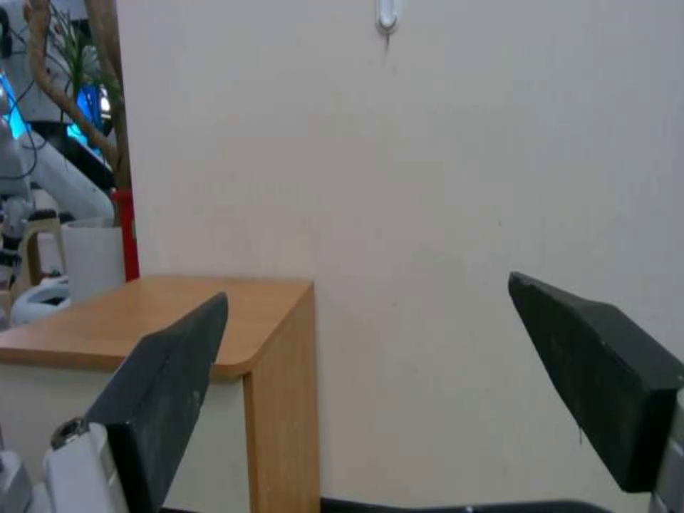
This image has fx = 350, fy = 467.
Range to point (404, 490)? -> Around 800 mm.
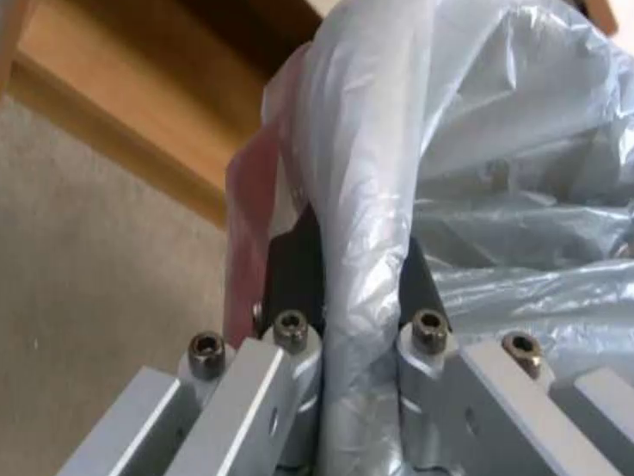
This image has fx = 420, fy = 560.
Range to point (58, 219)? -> Around 418 mm.
